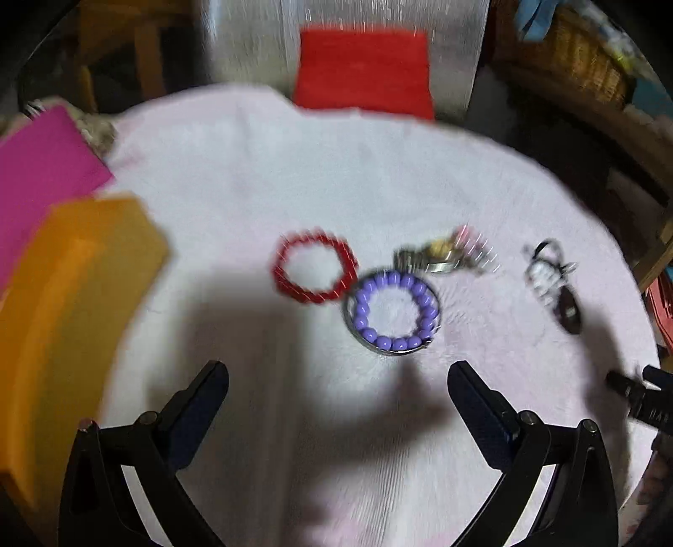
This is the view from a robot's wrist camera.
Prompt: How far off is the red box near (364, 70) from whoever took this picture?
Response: 0.527 metres

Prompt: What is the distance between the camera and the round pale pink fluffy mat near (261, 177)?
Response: 0.263 metres

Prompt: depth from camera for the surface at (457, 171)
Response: 0.301 metres

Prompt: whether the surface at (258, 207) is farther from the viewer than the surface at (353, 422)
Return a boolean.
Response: true

